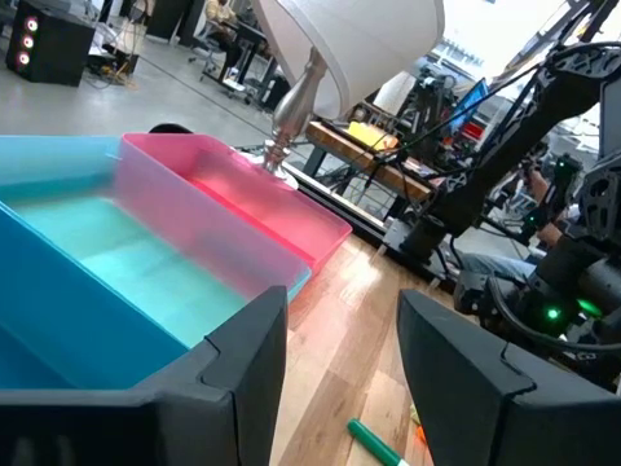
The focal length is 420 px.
How far must the arm move sideways so the gripper is aligned with the blue bin @ (14, 322)? I need it in cm.

Relative to the jaws, the side-to-side position of the blue bin @ (14, 322) is 19.6 centimeters to the left.

On which side, left or right, of the fingers is the green marker @ (368, 439)?

To line up with the green marker @ (368, 439), the gripper must shift right.

Homework: given the wrist camera view, must the robot's hand move up or down to point directly at the green marker @ (368, 439)?

In the gripper's camera frame, the direction toward the green marker @ (368, 439) is down.

How far must the jaws travel forward to reach the level of the blue bin @ (14, 322)? I need it in cm.

The approach-axis offset between the TCP and the blue bin @ (14, 322) is 12.8 centimeters.

Robot self-check: advance 25 centimeters in gripper direction; still short of the green marker @ (368, 439)? Reply YES or NO.

NO

Up or down, and how much, to bring the fingers in line with the blue bin @ (14, 322) in the wrist camera picture? I need it in cm.

Aligning the fingers with the blue bin @ (14, 322), as seen in the wrist camera, takes a vertical move of 8.4 centimeters down.

